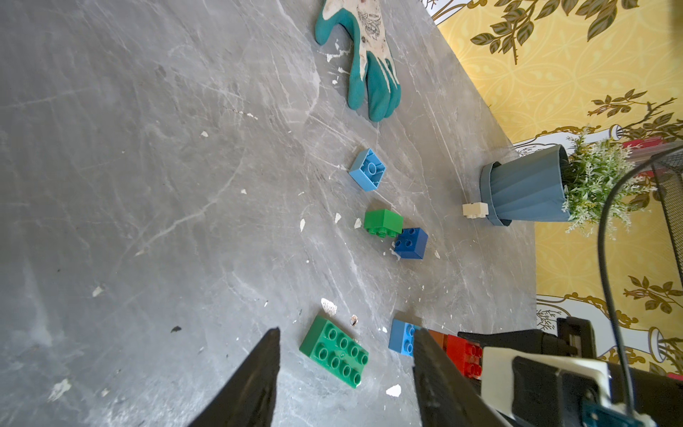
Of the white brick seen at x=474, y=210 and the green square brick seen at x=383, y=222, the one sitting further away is the white brick.
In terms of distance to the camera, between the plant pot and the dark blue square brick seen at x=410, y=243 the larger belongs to the plant pot.
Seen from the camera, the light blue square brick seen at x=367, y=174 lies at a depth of 267 mm.
